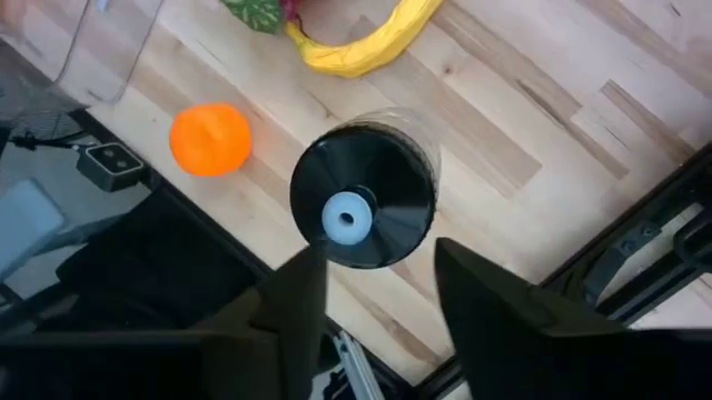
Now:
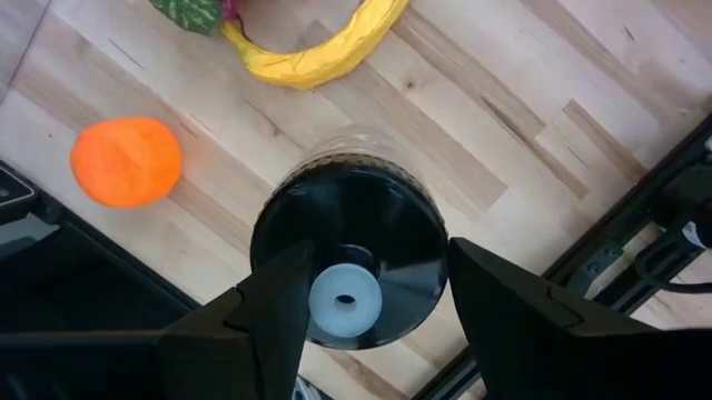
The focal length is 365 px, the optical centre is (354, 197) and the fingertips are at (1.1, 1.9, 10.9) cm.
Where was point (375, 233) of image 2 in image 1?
[376, 178]
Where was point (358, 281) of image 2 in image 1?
[356, 205]
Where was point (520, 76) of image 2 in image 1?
[555, 57]
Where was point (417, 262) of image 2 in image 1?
[408, 205]
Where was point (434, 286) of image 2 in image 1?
[420, 224]
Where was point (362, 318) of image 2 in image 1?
[356, 231]
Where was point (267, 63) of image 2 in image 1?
[320, 56]
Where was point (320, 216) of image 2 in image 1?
[338, 166]
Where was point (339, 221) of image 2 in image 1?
[351, 168]
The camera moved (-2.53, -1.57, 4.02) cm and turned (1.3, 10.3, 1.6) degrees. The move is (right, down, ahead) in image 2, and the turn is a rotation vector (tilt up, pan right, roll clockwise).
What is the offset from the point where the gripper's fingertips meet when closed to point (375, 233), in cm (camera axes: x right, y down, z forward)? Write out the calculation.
Match in image 1: (376, 178)
Lens distortion: small
With the camera's turn undone = (376, 178) rotated by (-1.3, -10.3, -1.6) degrees = (310, 187)
Shift in x = 310 − 375 = -65 px
Pixels from centre = 310 − 354 = -44 px
Depth = (focal length × move right − pixels from centre × move ahead) / shift = (365 × (-2.53) − (-44) × 4.02) / (-65) = (-923.45 − (-176.88)) / (-65) = -746.57 / (-65) = 11.5 cm
Right of the camera = (x − centre x) × depth / focal length = (375 − 354) × 11.5 / 365 = 0.7 cm
Down from the camera = (y − centre y) × depth / focal length = (233 − 197) × 11.5 / 365 = 1.1 cm
From the fingertips = (right, down, depth) − fingertips = (0.7, 1.1, 11.5) − (1.1, 1.9, 10.9) = (-0.4, -0.8, 0.6) cm
Between the fingers? maybe
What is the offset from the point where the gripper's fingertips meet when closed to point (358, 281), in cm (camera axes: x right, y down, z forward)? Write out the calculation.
Match in image 1: (356, 205)
Lens distortion: small
With the camera's turn undone = (356, 205) rotated by (-1.3, -10.3, -1.6) degrees = (290, 214)
Shift in x = 290 − 358 = -68 px
Pixels from centre = 290 − 354 = -64 px
Depth = (focal length × move right − pixels from centre × move ahead) / shift = (365 × (-2.53) − (-64) × 4.02) / (-68) = (-923.45 − (-257.28)) / (-68) = -666.17 / (-68) = 9.8 cm
Right of the camera = (x − centre x) × depth / focal length = (358 − 354) × 9.8 / 365 = 0.1 cm
Down from the camera = (y − centre y) × depth / focal length = (281 − 197) × 9.8 / 365 = 2.3 cm
From the fingertips = (right, down, depth) − fingertips = (0.1, 2.3, 9.8) − (1.1, 1.9, 10.9) = (-1.0, 0.4, -1.1) cm
Between the fingers? yes
